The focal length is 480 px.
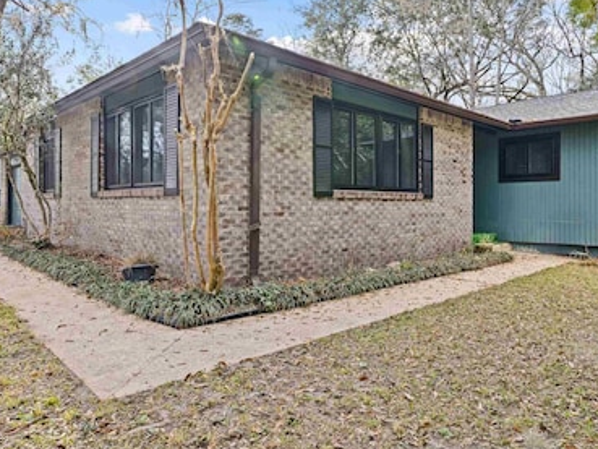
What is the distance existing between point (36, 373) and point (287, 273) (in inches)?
137

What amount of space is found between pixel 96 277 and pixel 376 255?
13.4 ft

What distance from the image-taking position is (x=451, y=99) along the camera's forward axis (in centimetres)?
2172

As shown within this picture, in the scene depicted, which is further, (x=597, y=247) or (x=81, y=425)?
(x=597, y=247)

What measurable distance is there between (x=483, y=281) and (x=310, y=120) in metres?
3.43

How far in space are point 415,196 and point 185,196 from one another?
410 centimetres

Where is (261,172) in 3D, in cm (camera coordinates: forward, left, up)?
(606, 45, 66)

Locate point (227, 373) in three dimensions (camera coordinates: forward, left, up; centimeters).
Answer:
(332, 47, -100)

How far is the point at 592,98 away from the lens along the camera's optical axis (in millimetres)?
10824

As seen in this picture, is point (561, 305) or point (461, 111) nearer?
point (561, 305)

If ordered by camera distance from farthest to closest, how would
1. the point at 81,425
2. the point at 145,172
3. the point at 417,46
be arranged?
the point at 417,46 > the point at 145,172 > the point at 81,425

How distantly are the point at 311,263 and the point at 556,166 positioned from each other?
6.54 meters

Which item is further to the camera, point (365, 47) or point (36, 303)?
point (365, 47)

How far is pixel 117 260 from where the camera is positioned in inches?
317

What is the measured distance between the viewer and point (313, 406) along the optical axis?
280 cm

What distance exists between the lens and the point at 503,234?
433 inches

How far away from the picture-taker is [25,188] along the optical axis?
14005mm

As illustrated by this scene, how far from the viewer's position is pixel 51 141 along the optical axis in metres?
11.1

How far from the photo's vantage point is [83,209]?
31.1ft

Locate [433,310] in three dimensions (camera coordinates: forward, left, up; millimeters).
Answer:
(5107, -1461, -918)

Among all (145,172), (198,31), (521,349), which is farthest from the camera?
(145,172)

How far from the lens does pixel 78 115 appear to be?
31.9 ft

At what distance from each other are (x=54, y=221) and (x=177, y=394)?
31.0 ft
